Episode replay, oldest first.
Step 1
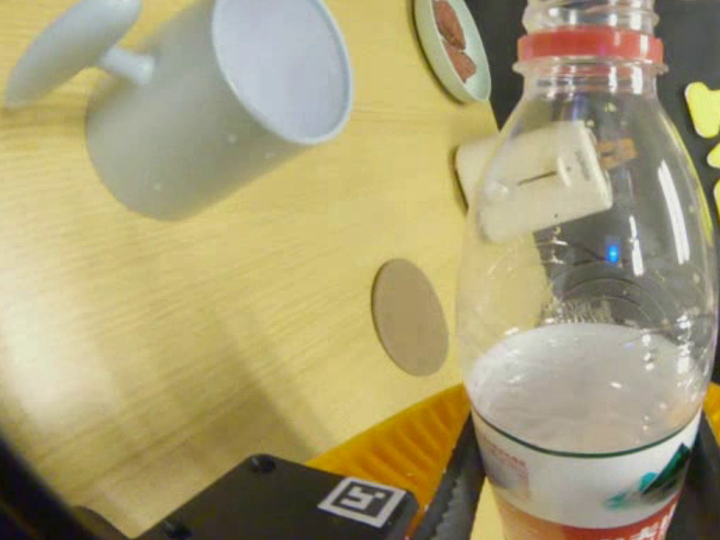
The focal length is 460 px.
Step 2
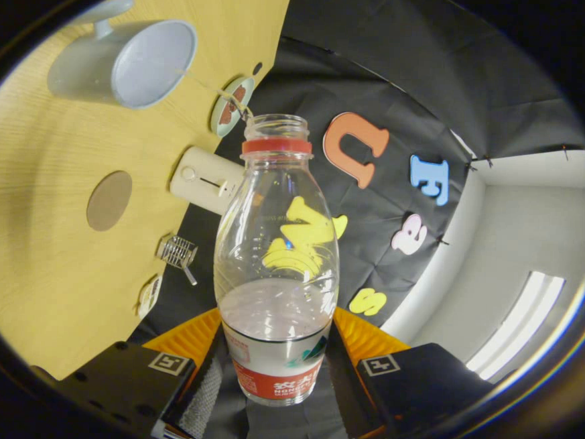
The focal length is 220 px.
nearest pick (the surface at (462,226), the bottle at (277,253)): bottle at (277,253)
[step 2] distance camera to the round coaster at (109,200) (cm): 24.1
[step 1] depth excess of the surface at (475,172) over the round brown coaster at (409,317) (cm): 9.5
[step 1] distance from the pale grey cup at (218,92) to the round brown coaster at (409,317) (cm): 28.2
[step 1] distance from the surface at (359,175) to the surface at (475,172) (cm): 15.4
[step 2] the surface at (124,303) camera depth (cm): 44.4
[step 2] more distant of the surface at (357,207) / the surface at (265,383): surface at (357,207)
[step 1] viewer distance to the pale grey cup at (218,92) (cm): 10.4
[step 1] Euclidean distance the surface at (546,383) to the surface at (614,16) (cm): 9.1
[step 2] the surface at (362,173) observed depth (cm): 91.2
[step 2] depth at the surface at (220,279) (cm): 9.5
